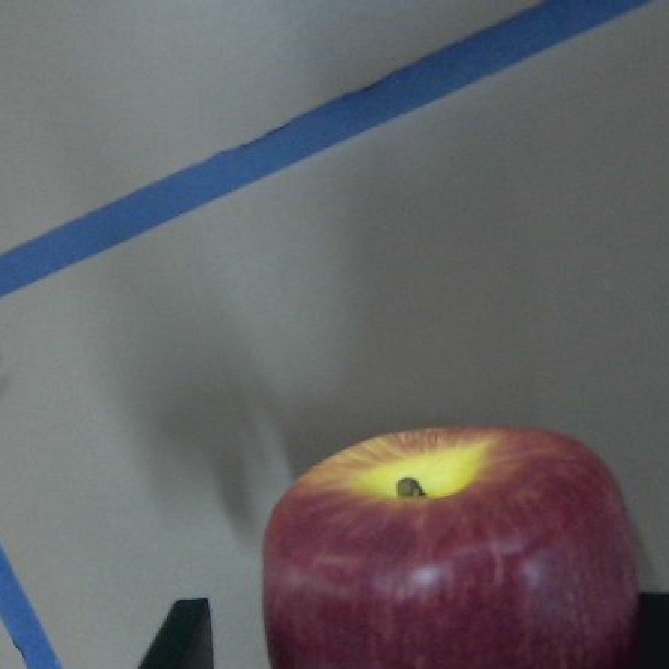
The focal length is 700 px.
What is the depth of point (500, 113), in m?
0.159
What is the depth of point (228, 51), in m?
0.162
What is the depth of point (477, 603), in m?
0.115
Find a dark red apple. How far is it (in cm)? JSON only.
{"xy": [449, 566], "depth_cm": 11.7}
